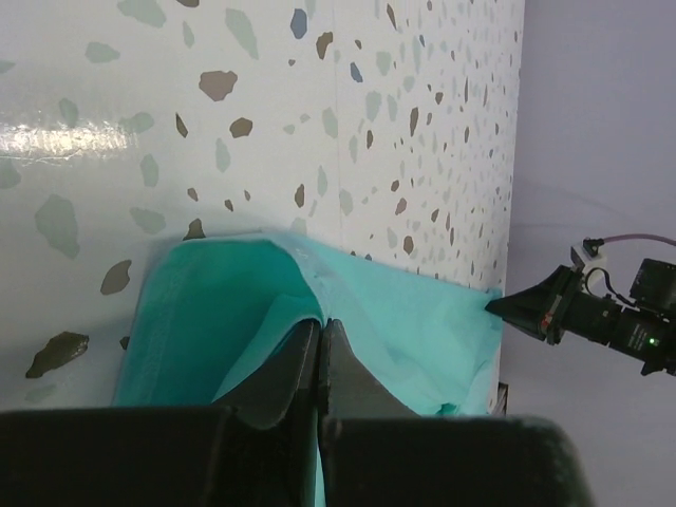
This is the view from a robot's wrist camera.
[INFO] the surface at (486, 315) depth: 22.8 inches.
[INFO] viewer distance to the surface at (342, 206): 10.2 inches.
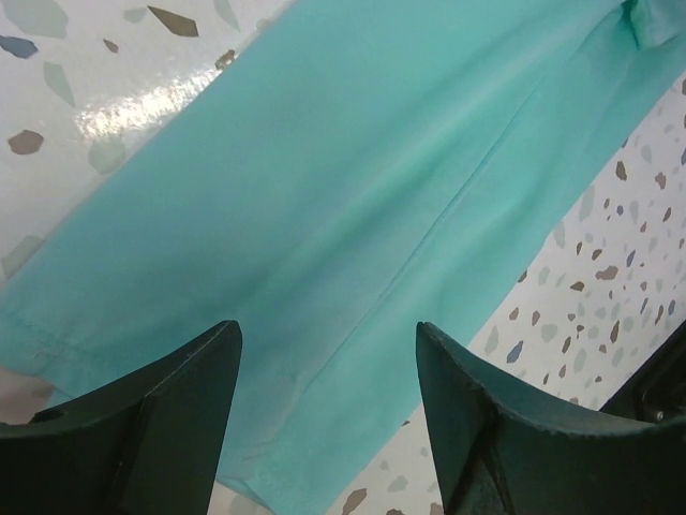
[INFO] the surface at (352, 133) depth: 8.2 inches.
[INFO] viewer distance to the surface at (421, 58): 8.6 inches.
